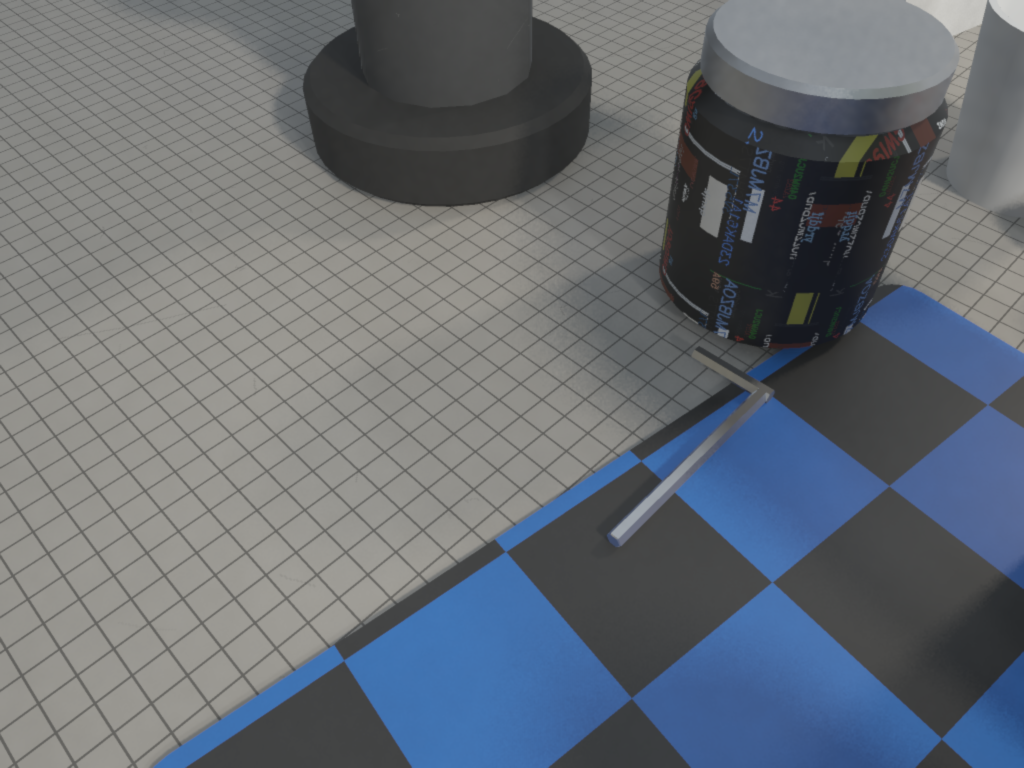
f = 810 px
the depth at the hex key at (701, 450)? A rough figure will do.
0.27 m
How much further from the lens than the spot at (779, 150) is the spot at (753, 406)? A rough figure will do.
0.04 m
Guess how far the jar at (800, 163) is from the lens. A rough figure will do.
0.24 m
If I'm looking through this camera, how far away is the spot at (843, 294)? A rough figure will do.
0.28 m
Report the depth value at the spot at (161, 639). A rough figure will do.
0.23 m
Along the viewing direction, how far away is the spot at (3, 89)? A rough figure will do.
0.45 m
